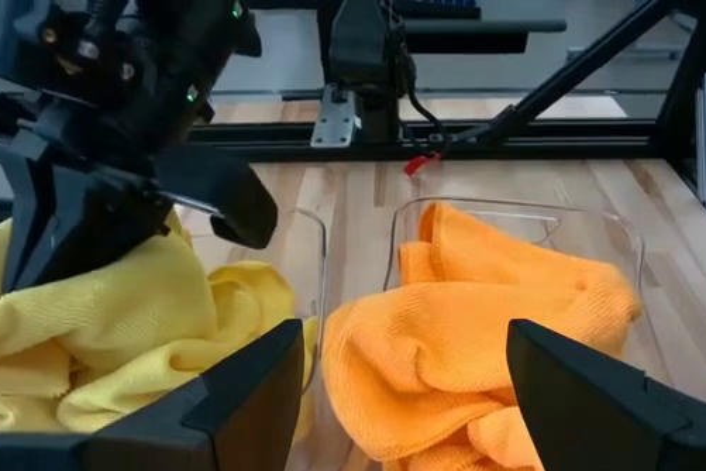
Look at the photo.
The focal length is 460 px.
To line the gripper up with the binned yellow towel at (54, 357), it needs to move 17 centimeters to the left.
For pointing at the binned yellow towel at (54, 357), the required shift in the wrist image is down.
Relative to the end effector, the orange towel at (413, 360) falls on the right.
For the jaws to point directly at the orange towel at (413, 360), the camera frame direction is down.
